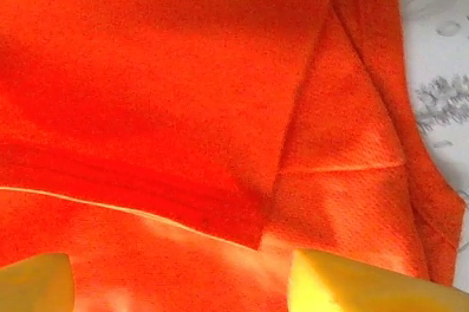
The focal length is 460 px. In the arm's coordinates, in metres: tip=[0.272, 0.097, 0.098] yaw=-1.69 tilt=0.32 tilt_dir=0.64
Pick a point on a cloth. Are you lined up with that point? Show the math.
Cloth: at (152, 43)
Where the gripper would land: (224, 155)
Error right in the picture ≈ -0.025 m
Error up in the picture ≈ 0.039 m
Picture right, in the arm's axes = (cos(yaw), sin(yaw)) = (cos(-1.69), sin(-1.69)) = (-0.119, -0.993)
Picture up, in the arm's axes = (-sin(yaw), cos(yaw)) = (0.993, -0.119)
Move = error right * picture right + error up * picture up = -0.025 * (-0.119, -0.993) + 0.039 * (0.993, -0.119) = (0.042, 0.020) m
Target = tip + move = (0.272, 0.097) + (0.042, 0.020) = (0.314, 0.117) m
Length of the move = sqrt(0.042^2 + 0.020^2) = 0.047 m
Lined up (within 0.02 m)? 0.047 >= 0.02, so no
